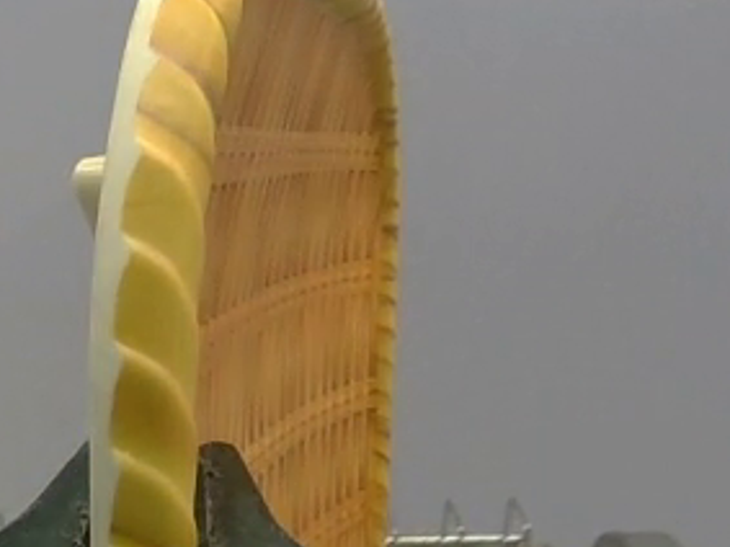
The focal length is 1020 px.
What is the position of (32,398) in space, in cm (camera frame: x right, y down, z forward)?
(-18.4, 6.9, 53.9)

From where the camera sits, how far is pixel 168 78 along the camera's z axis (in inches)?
3.75

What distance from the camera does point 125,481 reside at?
89mm

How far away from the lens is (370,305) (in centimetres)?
25.8

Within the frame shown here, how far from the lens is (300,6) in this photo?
170mm

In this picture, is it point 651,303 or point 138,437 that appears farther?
point 651,303

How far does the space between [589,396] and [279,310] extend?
0.431 meters

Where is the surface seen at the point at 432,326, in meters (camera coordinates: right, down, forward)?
(0.035, 0.030, 0.569)

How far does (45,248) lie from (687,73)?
0.340 metres

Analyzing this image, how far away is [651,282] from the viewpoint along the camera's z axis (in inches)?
22.98

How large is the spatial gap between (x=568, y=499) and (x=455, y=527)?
6.9cm

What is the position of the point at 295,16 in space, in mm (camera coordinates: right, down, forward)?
(-12, -42, 170)

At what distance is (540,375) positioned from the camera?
1.939 ft

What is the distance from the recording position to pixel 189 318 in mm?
93

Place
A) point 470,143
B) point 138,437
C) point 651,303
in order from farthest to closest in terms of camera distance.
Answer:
point 651,303 > point 470,143 > point 138,437

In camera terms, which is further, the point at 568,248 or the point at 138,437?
the point at 568,248

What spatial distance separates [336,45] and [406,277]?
1.201ft

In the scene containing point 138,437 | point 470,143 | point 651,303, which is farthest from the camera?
point 651,303

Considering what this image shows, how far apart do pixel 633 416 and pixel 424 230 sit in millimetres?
172

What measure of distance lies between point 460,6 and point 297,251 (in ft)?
1.124

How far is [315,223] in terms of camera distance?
8.38 inches

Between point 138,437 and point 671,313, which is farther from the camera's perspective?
point 671,313

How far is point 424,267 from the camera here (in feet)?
1.830
